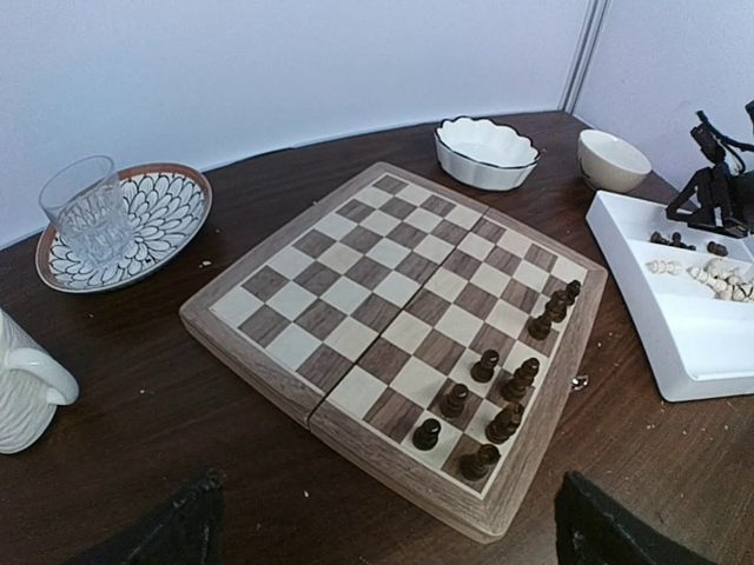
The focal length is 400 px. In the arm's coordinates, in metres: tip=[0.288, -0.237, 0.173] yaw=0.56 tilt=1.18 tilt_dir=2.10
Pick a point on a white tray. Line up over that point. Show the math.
White tray: at (698, 336)
Where the gripper would land: (370, 555)
Offset right in the picture ≈ 0.349 m
Offset up in the picture ≈ 0.178 m
Picture right, in the arm's axes = (cos(yaw), sin(yaw)) = (cos(0.56), sin(0.56)) = (0.847, 0.531)
Picture up, in the arm's axes = (-sin(yaw), cos(yaw)) = (-0.531, 0.847)
Move = offset right × picture right + offset up × picture up = 0.349 × (0.847, 0.531) + 0.178 × (-0.531, 0.847) = (0.201, 0.336) m
New position = tip + move = (0.288, -0.237) + (0.201, 0.336) = (0.489, 0.099) m
Length of the move = √(0.201² + 0.336²) = 0.392 m
Lined up before moving (within 0.02 m)? 0.392 ≥ 0.02, so no
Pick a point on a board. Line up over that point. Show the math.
Board: at (368, 306)
Where the gripper would land: (370, 555)
Offset right in the picture ≈ -0.009 m
Offset up in the picture ≈ 0.178 m
Picture right, in the arm's axes = (cos(yaw), sin(yaw)) = (cos(0.56), sin(0.56)) = (0.847, 0.531)
Picture up, in the arm's axes = (-sin(yaw), cos(yaw)) = (-0.531, 0.847)
Move = offset right × picture right + offset up × picture up = -0.009 × (0.847, 0.531) + 0.178 × (-0.531, 0.847) = (-0.102, 0.146) m
New position = tip + move = (0.288, -0.237) + (-0.102, 0.146) = (0.186, -0.091) m
Length of the move = √((-0.102)² + 0.146²) = 0.178 m
Lined up before moving (within 0.02 m)? 0.178 ≥ 0.02, so no
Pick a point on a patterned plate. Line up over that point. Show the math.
Patterned plate: at (166, 194)
Where the gripper would land: (370, 555)
Offset right in the picture ≈ -0.254 m
Offset up in the picture ≈ 0.334 m
Picture right, in the arm's axes = (cos(yaw), sin(yaw)) = (cos(0.56), sin(0.56)) = (0.847, 0.531)
Picture up, in the arm's axes = (-sin(yaw), cos(yaw)) = (-0.531, 0.847)
Move = offset right × picture right + offset up × picture up = -0.254 × (0.847, 0.531) + 0.334 × (-0.531, 0.847) = (-0.392, 0.148) m
New position = tip + move = (0.288, -0.237) + (-0.392, 0.148) = (-0.104, -0.089) m
Length of the move = √((-0.392)² + 0.148²) = 0.419 m
Lined up before moving (within 0.02 m)? 0.419 ≥ 0.02, so no
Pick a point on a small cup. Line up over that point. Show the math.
Small cup: at (83, 199)
Where the gripper would land: (370, 555)
Offset right in the picture ≈ -0.272 m
Offset up in the picture ≈ 0.224 m
Picture right, in the arm's axes = (cos(yaw), sin(yaw)) = (cos(0.56), sin(0.56)) = (0.847, 0.531)
Picture up, in the arm's axes = (-sin(yaw), cos(yaw)) = (-0.531, 0.847)
Move = offset right × picture right + offset up × picture up = -0.272 × (0.847, 0.531) + 0.224 × (-0.531, 0.847) = (-0.349, 0.045) m
New position = tip + move = (0.288, -0.237) + (-0.349, 0.045) = (-0.061, -0.192) m
Length of the move = √((-0.349)² + 0.045²) = 0.352 m
Lined up before moving (within 0.02 m)? 0.352 ≥ 0.02, so no
